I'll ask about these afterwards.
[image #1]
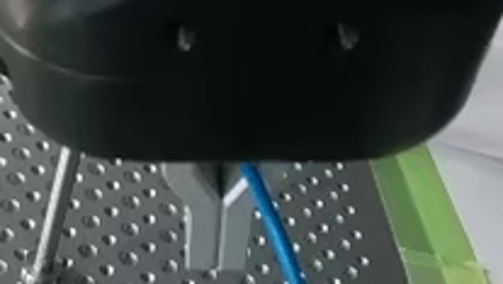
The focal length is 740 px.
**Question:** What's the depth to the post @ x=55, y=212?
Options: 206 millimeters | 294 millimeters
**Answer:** 294 millimeters

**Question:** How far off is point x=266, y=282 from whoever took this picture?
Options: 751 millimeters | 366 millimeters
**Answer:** 366 millimeters

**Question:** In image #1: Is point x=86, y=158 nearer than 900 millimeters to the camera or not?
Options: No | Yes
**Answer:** Yes

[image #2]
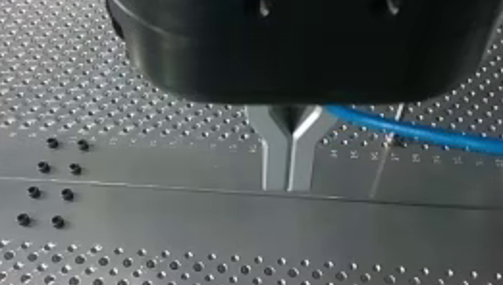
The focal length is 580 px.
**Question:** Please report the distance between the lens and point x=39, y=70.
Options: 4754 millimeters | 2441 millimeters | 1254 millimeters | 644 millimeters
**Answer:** 644 millimeters

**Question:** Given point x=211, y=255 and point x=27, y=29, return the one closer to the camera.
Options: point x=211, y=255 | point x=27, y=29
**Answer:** point x=211, y=255

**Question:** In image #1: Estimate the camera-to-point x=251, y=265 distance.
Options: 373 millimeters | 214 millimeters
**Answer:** 373 millimeters

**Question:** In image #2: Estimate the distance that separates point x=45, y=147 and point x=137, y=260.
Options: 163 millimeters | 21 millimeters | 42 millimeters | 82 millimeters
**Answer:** 163 millimeters

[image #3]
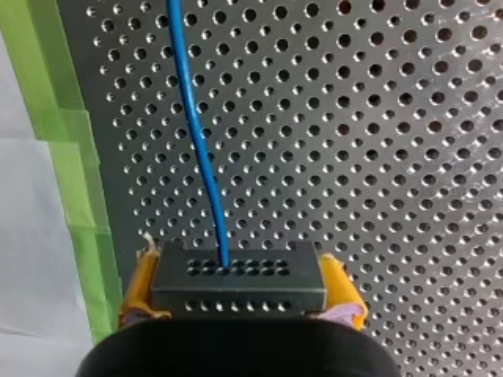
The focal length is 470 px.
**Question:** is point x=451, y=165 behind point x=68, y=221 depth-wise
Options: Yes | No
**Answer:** No

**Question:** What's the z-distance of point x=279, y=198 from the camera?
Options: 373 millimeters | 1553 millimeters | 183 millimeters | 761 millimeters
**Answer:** 373 millimeters

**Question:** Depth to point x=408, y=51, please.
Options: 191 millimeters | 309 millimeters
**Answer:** 309 millimeters

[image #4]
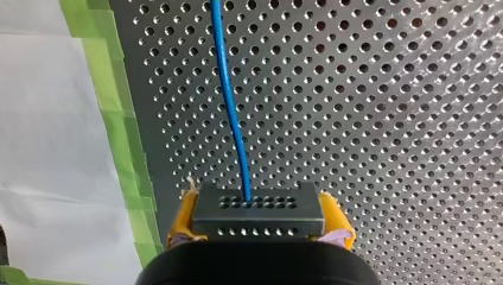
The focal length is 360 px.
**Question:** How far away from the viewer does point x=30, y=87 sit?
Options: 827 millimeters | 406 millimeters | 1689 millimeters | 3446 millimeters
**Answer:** 406 millimeters

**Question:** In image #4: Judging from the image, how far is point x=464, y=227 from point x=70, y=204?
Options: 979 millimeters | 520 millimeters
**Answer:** 520 millimeters

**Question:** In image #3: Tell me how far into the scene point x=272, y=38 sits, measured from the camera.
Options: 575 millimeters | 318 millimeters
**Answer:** 318 millimeters

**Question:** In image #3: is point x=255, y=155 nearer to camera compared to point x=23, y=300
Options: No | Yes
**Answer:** Yes

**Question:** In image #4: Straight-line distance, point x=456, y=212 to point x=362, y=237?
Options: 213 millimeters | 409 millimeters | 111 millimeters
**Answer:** 111 millimeters

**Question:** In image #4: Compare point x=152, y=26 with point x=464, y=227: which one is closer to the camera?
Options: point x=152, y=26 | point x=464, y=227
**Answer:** point x=152, y=26

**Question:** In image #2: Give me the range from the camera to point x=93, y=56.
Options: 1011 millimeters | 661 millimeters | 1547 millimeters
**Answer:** 661 millimeters

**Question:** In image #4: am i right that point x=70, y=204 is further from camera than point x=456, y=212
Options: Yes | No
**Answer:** Yes

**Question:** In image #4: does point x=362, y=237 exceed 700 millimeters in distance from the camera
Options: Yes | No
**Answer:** No

